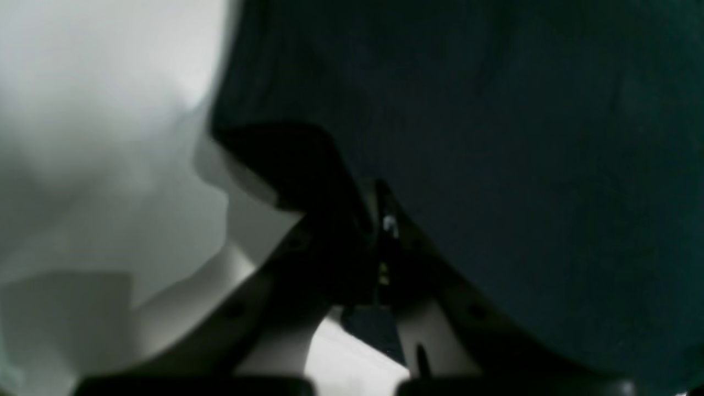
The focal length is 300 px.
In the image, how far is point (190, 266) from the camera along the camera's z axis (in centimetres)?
15.1

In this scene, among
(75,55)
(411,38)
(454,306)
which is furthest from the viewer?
(411,38)

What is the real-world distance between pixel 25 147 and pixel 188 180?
65 millimetres

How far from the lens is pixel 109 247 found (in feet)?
0.464

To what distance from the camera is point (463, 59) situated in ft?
0.638

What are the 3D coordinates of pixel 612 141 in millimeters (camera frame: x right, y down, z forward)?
(196, -46, 228)

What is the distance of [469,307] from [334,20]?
0.169 m

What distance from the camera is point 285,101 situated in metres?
0.168

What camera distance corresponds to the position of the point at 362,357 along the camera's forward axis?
0.592 ft

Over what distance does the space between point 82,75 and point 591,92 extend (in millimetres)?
314

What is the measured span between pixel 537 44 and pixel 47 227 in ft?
1.007

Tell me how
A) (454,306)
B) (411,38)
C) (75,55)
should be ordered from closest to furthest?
1. (454,306)
2. (75,55)
3. (411,38)

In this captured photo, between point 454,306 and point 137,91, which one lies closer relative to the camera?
point 454,306

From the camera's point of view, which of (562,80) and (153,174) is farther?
(562,80)

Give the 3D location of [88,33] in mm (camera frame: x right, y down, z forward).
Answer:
(-121, -75, 131)

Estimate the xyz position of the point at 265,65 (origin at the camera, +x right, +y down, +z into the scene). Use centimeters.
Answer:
(-5.0, -7.4, 16.1)

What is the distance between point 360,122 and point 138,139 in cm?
11.6

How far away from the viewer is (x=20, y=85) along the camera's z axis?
12.3cm

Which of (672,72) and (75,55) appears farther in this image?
(672,72)

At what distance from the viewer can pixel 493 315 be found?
6.2cm

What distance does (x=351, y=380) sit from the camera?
18.1 cm

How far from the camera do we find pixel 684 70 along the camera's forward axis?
0.789 feet

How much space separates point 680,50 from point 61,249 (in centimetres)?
44.2
